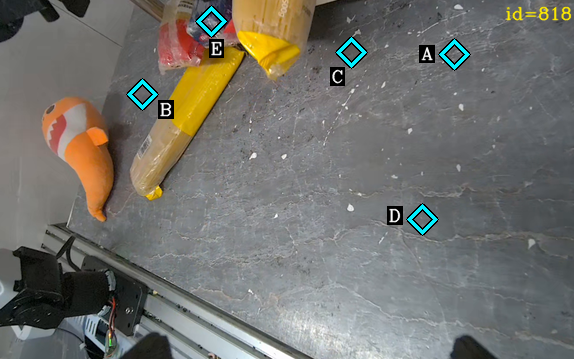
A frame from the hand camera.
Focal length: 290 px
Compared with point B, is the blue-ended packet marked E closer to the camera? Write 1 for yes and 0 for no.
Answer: 1
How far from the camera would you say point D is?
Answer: 10.5 in
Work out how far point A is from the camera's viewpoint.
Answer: 11.1 in
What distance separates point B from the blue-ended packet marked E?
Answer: 13.3 in
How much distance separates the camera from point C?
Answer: 13.7 in
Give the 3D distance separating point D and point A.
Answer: 6.3 in
